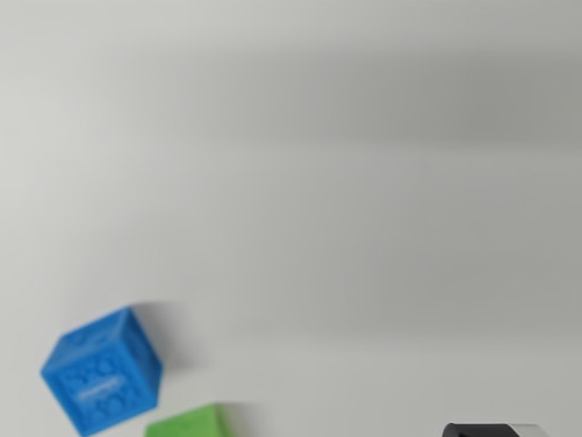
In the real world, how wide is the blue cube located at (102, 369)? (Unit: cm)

6.9

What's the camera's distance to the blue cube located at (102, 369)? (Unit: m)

0.359

